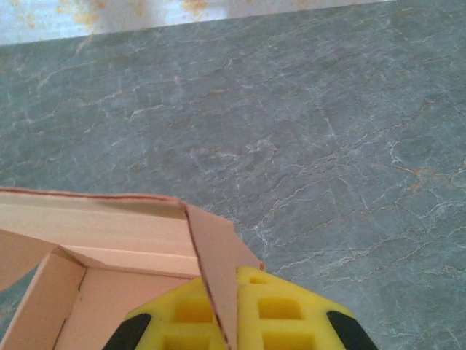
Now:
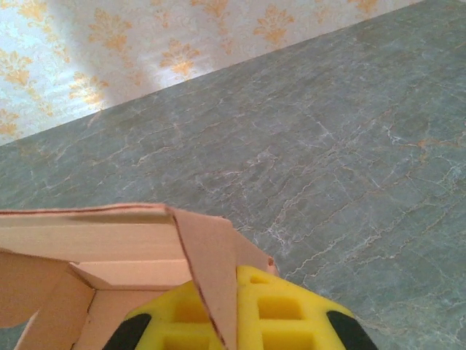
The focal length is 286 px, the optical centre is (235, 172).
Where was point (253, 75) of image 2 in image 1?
[270, 38]
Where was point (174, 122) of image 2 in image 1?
[175, 75]
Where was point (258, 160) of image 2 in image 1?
[257, 148]
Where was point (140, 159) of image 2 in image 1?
[134, 112]
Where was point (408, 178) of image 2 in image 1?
[396, 205]
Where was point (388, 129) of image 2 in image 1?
[392, 146]
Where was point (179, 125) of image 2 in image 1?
[180, 80]
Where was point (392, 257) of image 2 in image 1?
[359, 281]
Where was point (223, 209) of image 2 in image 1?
[213, 194]
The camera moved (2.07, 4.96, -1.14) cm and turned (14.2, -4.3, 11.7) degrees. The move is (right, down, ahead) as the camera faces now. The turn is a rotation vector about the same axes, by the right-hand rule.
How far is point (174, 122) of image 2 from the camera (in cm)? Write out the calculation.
Same point in image 1: (175, 75)
Lens distortion: small
Without the rotation = (175, 75) rotated by (-14.2, 4.3, -11.7) degrees = (189, 161)
Disparity in y = 161 - 122 = 39 px
Pixels from centre = 161 - 172 = -11 px
Depth = (focal length × move down - pixels from centre × move ahead) / disparity = (286 × 4.96 - (-11) × (-1.14)) / 39 = (1418.56 - 12.54) / 39 = 1406.02 / 39 = 36.1 cm
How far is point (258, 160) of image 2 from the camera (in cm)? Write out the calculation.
Same point in image 1: (257, 148)
Lens distortion: small
Without the rotation = (257, 148) rotated by (-14.2, 4.3, -11.7) degrees = (281, 213)
Disparity in y = 213 - 160 = 53 px
Pixels from centre = 213 - 172 = 41 px
Depth = (focal length × move down - pixels from centre × move ahead) / disparity = (286 × 4.96 - 41 × (-1.14)) / 53 = (1418.56 - (-46.74)) / 53 = 1465.3 / 53 = 27.6 cm
